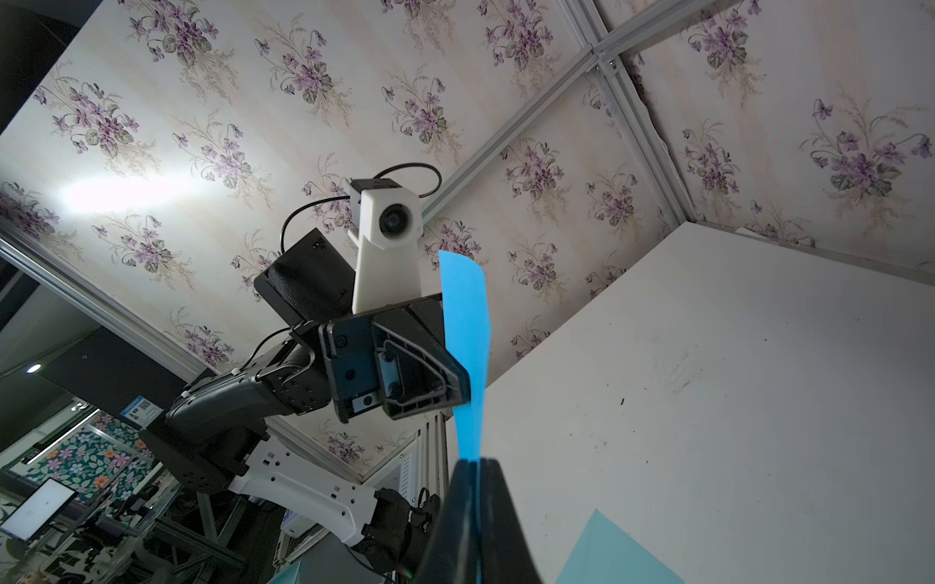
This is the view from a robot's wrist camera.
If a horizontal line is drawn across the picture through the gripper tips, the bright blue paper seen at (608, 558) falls below it.
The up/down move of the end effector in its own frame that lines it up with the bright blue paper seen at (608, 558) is 0.357 metres down.
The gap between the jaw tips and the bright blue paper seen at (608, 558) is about 0.423 metres.
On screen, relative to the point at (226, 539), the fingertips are higher.
